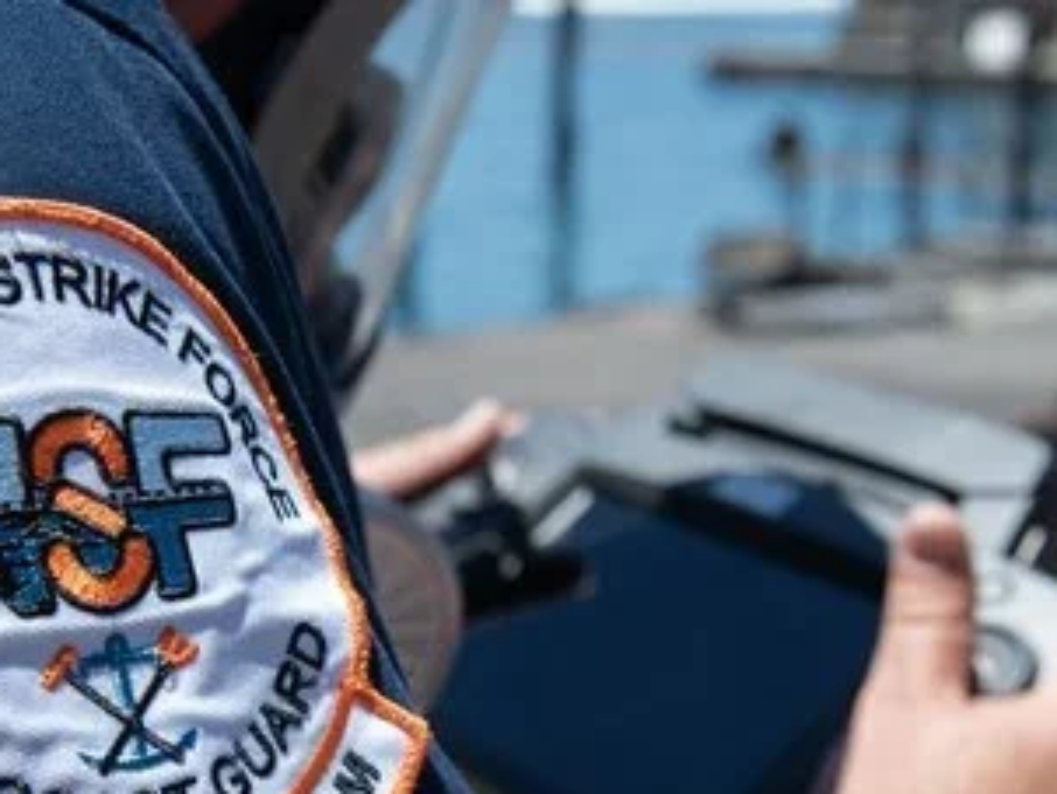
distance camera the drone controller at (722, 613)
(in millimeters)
Maybe 1045 millimetres.
